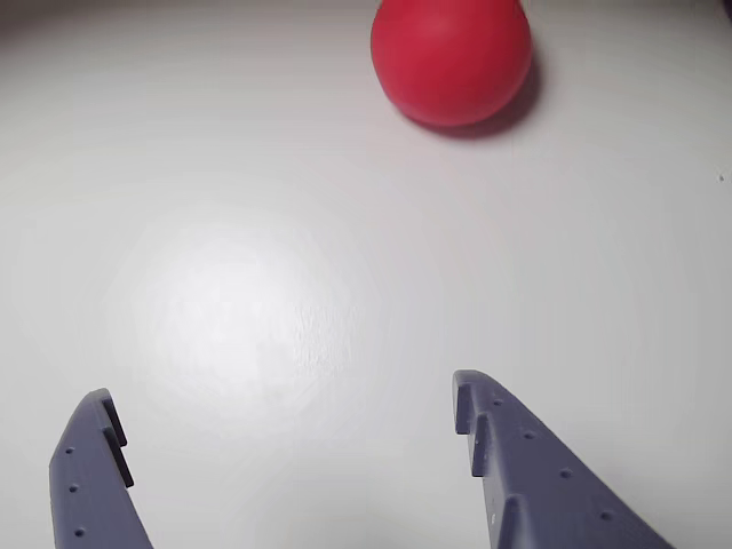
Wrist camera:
Give the pixel coordinates of the red ball. If it isn't there, say 'N/A'.
Answer: (452, 57)
